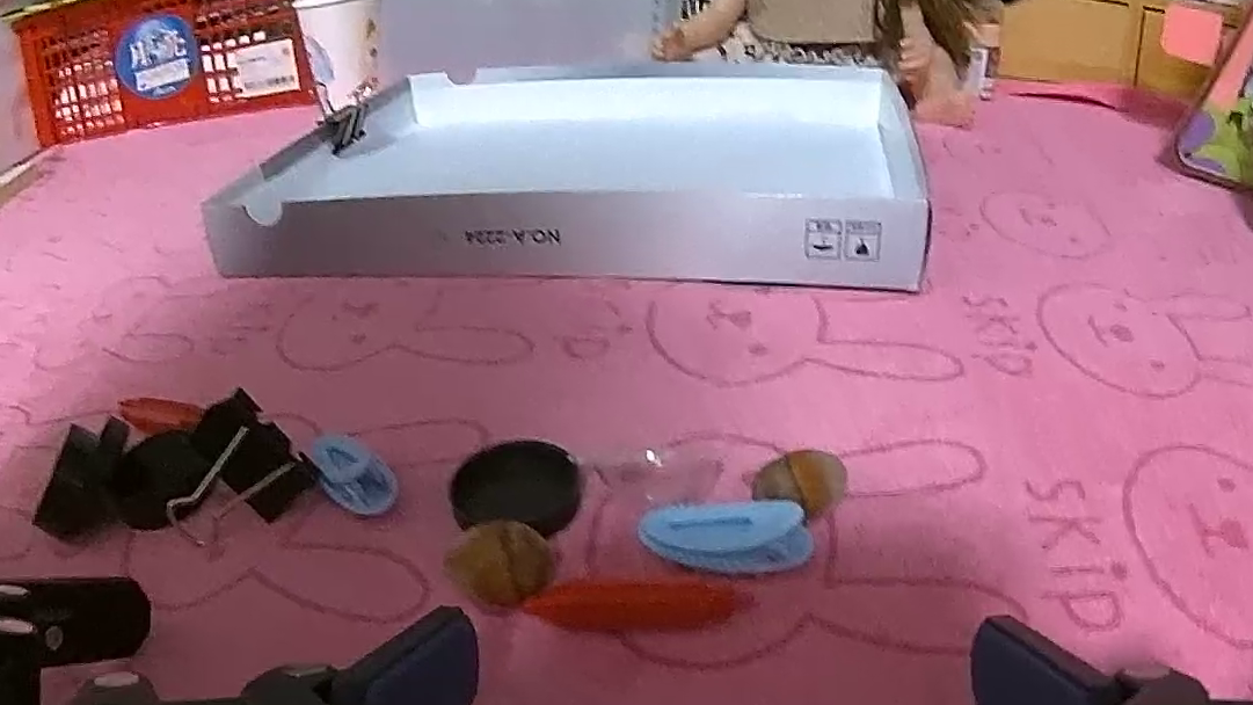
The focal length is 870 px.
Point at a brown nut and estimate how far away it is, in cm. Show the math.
Location: (796, 477)
Opposite edges: (765, 464), (842, 498)
Size in the image = √((842 − 765)² + (498 − 464)²) = 84 px
Physical size ≈ 2.0 cm
Depth = focal length × physical size ÷ size in the image = 870 × 2.0 ÷ 84 = 20.7 cm
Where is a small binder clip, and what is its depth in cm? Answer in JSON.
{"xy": [345, 129], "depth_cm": 41.6}
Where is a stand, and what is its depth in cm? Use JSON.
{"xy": [1246, 135], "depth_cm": 41.1}
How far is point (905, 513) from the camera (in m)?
0.21
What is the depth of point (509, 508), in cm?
20.6
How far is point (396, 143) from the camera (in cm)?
46.8
